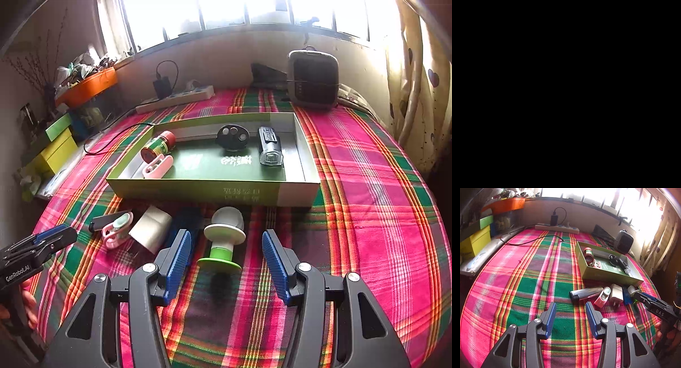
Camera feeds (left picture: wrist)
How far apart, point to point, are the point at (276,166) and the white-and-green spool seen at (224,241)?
~4.8 inches
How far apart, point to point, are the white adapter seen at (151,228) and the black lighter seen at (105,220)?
~3.3 inches
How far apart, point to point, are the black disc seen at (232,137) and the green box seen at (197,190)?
~4.2 inches
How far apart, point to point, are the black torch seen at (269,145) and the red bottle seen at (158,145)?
~6.1 inches
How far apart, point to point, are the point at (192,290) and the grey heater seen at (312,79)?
~15.9 inches
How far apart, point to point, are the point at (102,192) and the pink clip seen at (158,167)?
~4.9 inches
